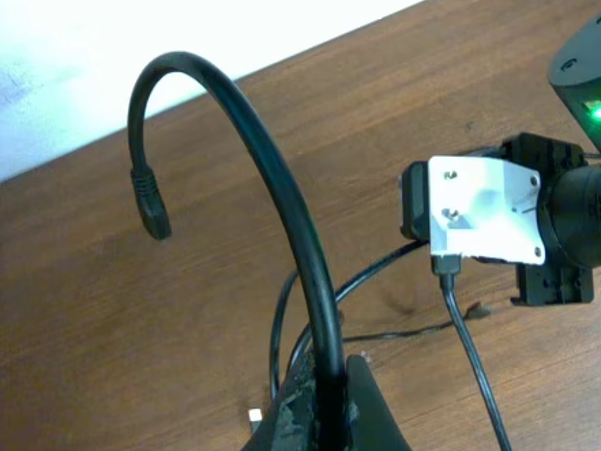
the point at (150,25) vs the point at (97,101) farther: The point at (97,101)
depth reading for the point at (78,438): 53.9 cm
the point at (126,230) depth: 60.1 cm
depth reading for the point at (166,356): 54.2 cm
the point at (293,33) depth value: 58.4 cm
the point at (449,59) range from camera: 56.5 cm
